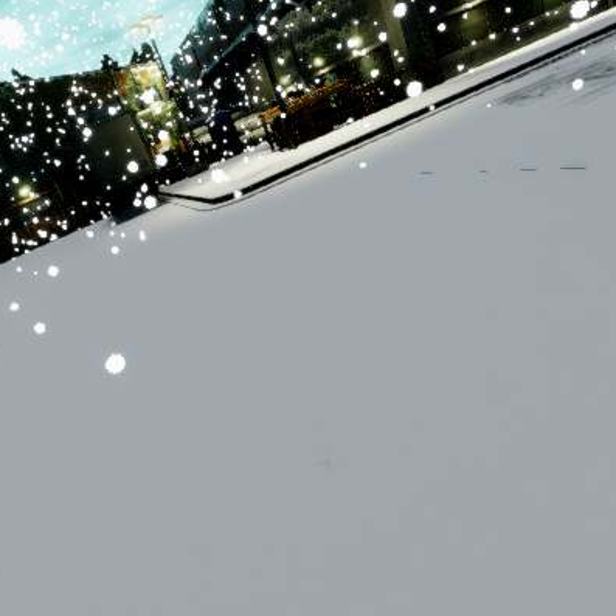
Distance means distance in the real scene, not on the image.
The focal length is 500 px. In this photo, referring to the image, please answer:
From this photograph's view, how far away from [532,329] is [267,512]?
2252 mm

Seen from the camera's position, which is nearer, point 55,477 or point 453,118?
point 55,477

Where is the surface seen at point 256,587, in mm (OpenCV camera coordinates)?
(-261, 1372, 2391)

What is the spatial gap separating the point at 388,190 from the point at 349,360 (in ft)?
18.7

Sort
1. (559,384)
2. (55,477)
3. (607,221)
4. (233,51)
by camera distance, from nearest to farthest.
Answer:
(559,384)
(55,477)
(607,221)
(233,51)

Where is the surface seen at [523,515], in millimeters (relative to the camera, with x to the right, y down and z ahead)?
(948, 940, 2377)

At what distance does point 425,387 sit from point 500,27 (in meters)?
25.9

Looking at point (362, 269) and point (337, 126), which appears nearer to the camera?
point (362, 269)

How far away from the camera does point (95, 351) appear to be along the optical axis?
6485 mm

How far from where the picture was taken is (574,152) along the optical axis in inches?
288

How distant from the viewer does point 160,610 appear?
2406 mm

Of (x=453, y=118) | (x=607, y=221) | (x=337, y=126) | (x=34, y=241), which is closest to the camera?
(x=607, y=221)

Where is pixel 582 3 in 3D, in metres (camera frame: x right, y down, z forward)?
(2.86, -3.23, 5.86)

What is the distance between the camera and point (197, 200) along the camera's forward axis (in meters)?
17.4

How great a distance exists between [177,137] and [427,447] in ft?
120

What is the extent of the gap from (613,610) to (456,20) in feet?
85.4

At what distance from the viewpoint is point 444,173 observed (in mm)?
8879

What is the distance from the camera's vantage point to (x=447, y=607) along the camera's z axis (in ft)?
6.83

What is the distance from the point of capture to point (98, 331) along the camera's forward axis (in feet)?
24.0

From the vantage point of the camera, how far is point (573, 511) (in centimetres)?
233

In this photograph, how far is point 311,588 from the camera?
2.31 meters

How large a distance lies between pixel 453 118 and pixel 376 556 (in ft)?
44.6

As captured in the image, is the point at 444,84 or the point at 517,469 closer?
the point at 517,469
